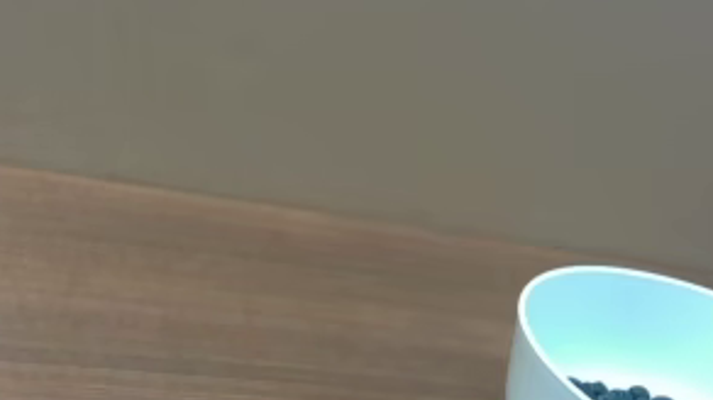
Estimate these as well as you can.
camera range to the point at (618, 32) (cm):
62.2
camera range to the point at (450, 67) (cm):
61.2
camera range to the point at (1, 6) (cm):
54.0
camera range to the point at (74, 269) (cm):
46.3
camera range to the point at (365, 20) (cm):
58.7
